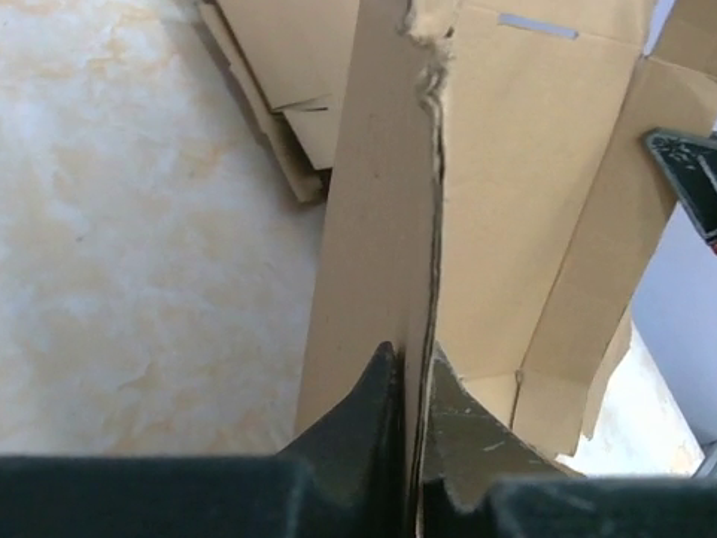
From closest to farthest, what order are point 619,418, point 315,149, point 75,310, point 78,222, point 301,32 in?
1. point 75,310
2. point 78,222
3. point 315,149
4. point 301,32
5. point 619,418

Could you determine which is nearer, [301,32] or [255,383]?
[255,383]

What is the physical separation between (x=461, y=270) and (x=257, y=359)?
0.148 metres

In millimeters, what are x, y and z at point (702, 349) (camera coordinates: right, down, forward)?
(453, 106, 810)

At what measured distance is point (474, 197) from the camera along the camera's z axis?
387 millimetres

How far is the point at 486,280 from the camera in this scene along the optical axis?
41.7 centimetres

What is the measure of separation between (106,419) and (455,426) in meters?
0.310

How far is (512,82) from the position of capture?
1.190 feet

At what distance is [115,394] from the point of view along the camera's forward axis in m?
0.366

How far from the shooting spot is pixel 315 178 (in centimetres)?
53.1

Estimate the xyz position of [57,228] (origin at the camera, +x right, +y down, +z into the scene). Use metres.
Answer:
(-0.174, -0.024, 0.389)

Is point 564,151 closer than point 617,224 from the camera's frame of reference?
Yes

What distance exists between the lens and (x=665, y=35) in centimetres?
37.3

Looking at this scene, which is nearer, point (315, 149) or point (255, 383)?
point (255, 383)

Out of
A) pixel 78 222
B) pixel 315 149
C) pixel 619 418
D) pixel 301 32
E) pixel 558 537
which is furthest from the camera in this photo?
pixel 619 418

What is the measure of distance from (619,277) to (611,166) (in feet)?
0.260

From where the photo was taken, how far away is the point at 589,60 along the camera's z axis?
37.2 cm

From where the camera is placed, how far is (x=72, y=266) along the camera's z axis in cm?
38.5

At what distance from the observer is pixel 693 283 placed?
80.2 cm

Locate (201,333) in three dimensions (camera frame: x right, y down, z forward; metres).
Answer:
(-0.098, 0.041, 0.418)

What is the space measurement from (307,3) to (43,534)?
2.034 feet

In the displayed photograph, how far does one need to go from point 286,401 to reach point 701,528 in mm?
414

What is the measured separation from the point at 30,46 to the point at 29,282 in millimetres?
170
